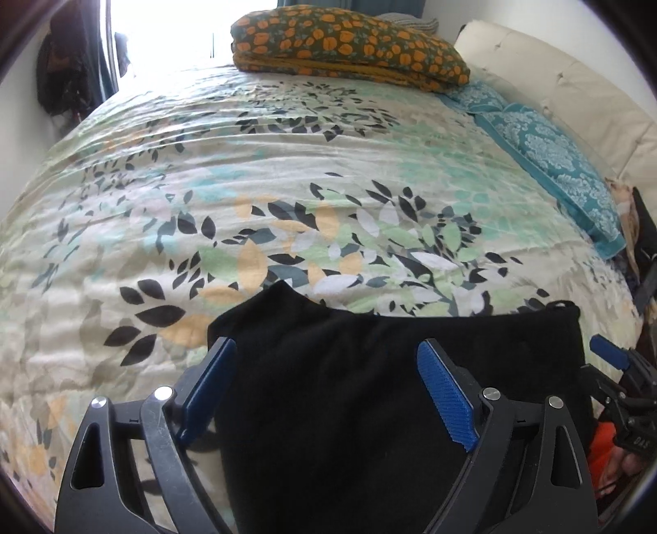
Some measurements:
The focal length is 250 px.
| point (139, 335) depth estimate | 0.160 m |
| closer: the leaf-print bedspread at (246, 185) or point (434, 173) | the leaf-print bedspread at (246, 185) |
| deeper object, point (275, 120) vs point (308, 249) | point (275, 120) |
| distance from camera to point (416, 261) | 0.253 m |
